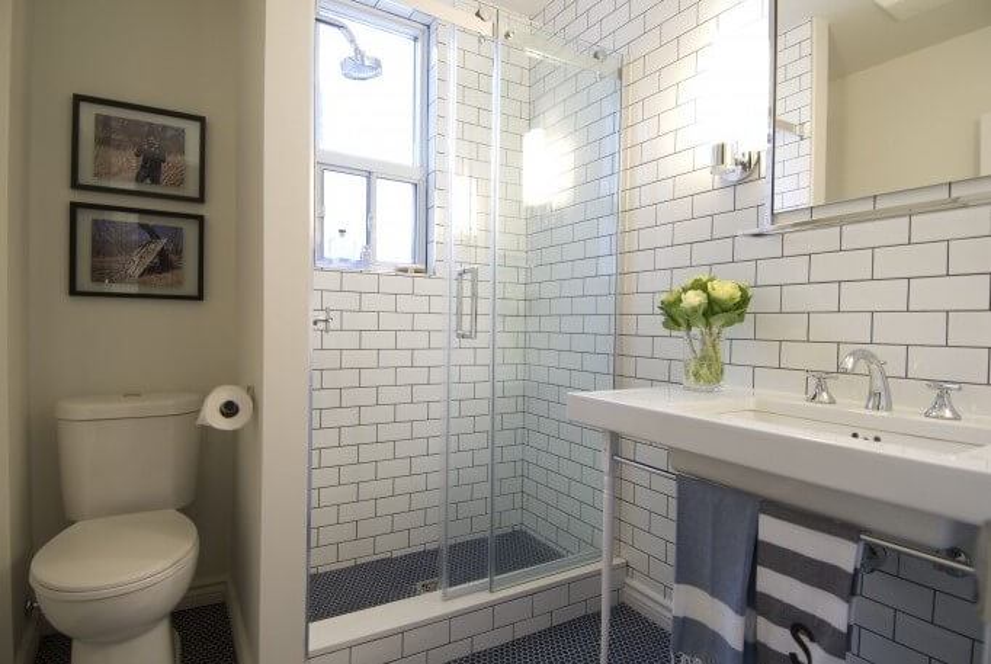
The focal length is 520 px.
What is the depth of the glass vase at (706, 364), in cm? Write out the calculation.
Endpoints: (704, 329), (704, 391)
True span ≈ 20.6 cm
Span in the image = 391 − 329 = 62 px
Distance from the camera = focal length × true span ÷ span in the image = 520 × 20.6 ÷ 62 = 172.8 cm
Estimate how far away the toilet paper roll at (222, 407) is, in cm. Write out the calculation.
Endpoints: (199, 412), (254, 412)
True span ≈ 17.7 cm
Span in the image = 254 − 199 = 55 px
Distance from the camera = focal length × true span ÷ span in the image = 520 × 17.7 ÷ 55 = 167.3 cm
